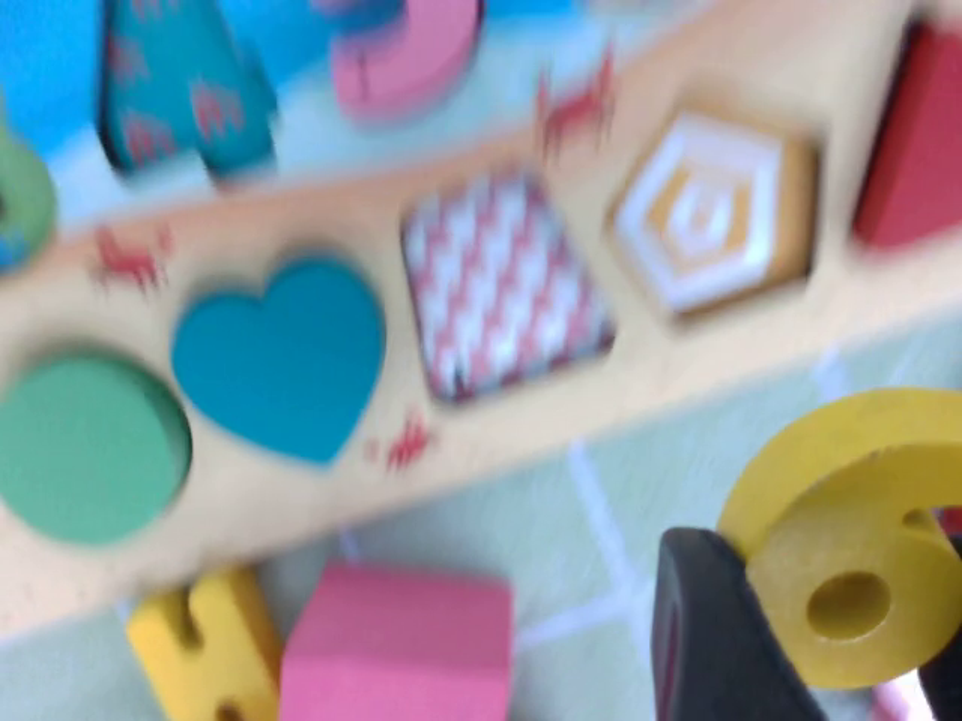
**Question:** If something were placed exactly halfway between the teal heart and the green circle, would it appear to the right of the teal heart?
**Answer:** no

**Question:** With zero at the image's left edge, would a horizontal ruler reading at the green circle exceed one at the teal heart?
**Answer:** no

